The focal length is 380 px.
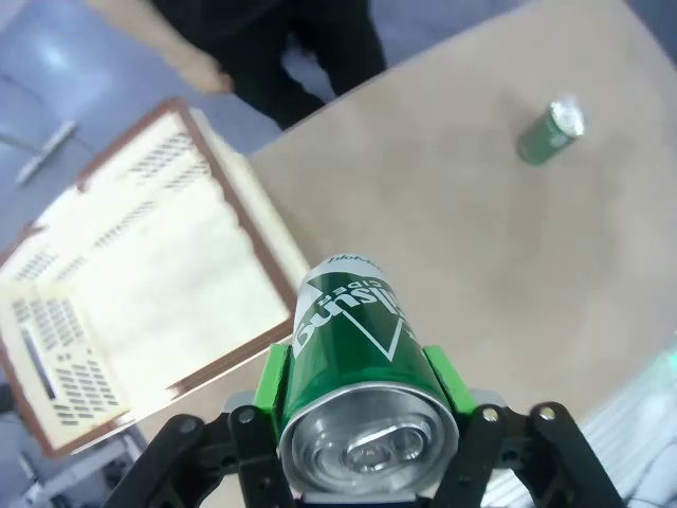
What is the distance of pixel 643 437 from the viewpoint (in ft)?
1.867

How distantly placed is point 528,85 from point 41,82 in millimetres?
2346

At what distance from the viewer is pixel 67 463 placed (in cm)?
142.4

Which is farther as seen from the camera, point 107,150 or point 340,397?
point 107,150

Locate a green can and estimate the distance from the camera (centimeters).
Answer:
(355, 333), 12.0 centimeters

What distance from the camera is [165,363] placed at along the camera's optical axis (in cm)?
51.9

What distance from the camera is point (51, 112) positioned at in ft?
4.984

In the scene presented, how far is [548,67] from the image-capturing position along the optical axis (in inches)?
19.47

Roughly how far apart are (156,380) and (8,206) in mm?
1889

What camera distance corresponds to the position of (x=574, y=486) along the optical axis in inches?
2.56

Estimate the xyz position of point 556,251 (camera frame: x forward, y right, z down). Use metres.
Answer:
(0.485, 0.313, -0.015)

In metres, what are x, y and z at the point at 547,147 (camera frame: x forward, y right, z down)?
(0.421, 0.266, -0.144)

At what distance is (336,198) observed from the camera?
0.512 m

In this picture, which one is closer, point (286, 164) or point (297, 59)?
point (286, 164)

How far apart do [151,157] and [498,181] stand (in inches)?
17.52

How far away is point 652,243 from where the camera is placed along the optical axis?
1.543ft

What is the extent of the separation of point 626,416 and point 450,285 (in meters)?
0.521

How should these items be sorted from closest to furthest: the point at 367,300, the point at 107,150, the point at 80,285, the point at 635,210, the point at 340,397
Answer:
the point at 340,397
the point at 367,300
the point at 107,150
the point at 635,210
the point at 80,285
